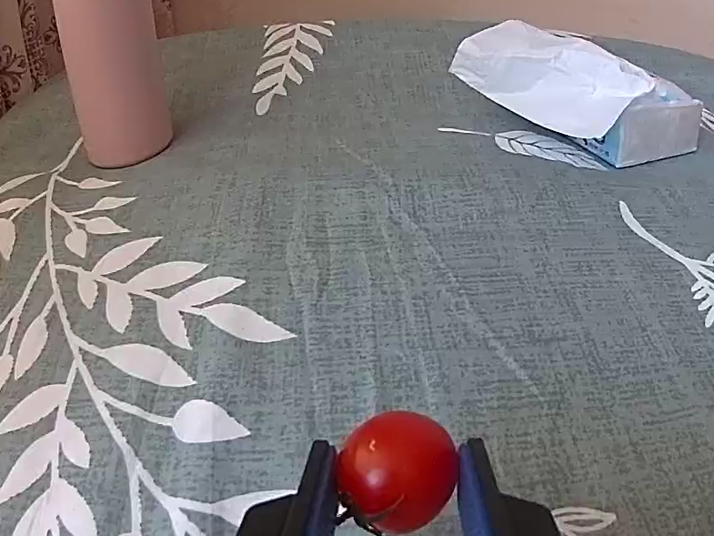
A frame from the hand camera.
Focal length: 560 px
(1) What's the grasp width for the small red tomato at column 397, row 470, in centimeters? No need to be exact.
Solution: I'd put it at 3cm.
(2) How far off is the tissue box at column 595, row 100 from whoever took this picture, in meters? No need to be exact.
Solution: That's 0.30m.
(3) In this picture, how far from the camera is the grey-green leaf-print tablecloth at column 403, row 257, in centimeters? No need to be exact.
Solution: Around 26cm.
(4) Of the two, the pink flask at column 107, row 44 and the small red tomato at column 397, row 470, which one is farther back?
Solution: My answer is the pink flask.
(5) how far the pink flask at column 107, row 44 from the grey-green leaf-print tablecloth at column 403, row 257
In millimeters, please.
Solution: 231mm or so.
